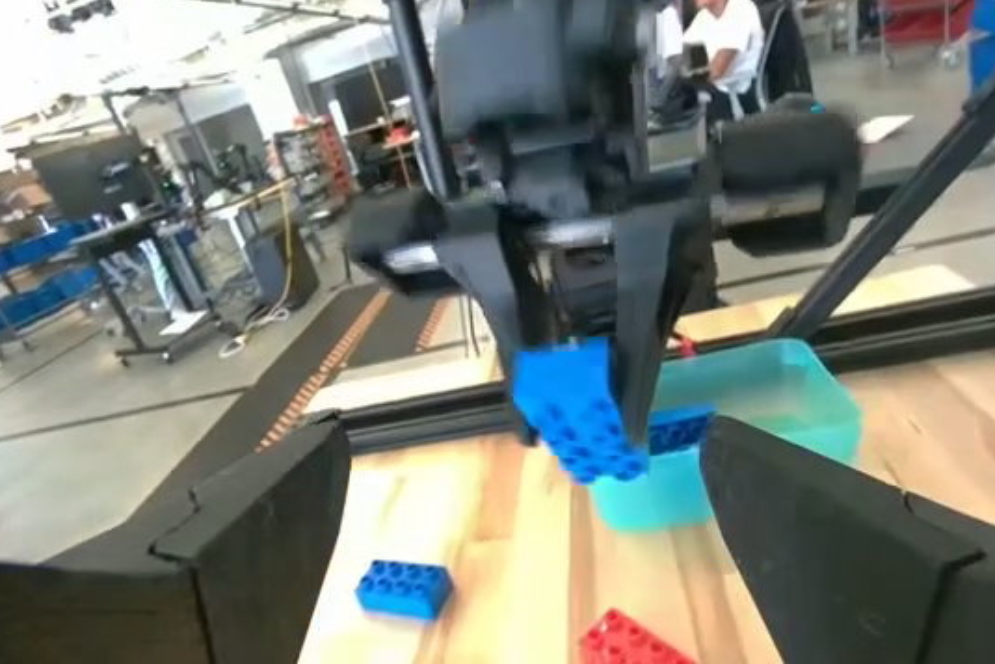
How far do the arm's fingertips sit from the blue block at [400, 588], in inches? 14.1 inches from the fingertips.
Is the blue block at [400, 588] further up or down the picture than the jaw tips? The blue block at [400, 588] is further down in the picture.
